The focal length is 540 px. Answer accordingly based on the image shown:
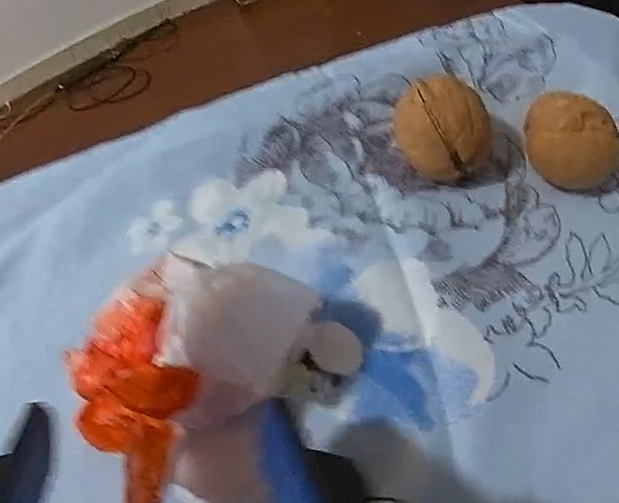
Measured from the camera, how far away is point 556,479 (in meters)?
0.120

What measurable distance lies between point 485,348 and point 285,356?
59mm

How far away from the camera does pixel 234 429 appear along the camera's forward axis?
0.433ft

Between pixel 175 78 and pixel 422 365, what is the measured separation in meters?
1.300

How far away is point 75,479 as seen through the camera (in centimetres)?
14.4

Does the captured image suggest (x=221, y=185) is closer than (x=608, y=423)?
No

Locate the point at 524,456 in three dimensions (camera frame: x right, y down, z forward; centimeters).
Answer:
(6.0, 5.1, 12.7)

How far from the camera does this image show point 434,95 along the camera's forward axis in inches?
6.98

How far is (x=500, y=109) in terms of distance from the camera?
0.202 metres

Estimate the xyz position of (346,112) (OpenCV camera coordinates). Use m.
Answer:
(0.017, -0.055, 0.213)

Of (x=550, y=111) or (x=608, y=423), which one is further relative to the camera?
(x=550, y=111)

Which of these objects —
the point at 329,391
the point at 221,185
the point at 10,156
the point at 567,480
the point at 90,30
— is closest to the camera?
the point at 567,480

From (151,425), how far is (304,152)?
0.127 m

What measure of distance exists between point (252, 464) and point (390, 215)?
0.096 metres

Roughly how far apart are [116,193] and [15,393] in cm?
9.4

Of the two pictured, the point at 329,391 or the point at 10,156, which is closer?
the point at 329,391

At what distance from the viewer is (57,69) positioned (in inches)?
58.31

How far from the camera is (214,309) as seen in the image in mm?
128

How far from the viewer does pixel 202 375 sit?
0.122 m

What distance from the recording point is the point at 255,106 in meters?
0.228

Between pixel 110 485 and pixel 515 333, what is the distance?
0.421 feet

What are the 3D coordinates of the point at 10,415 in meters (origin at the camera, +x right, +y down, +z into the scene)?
(-0.103, 0.059, 0.162)

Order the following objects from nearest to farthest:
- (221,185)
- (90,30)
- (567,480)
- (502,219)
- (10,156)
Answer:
1. (567,480)
2. (502,219)
3. (221,185)
4. (10,156)
5. (90,30)
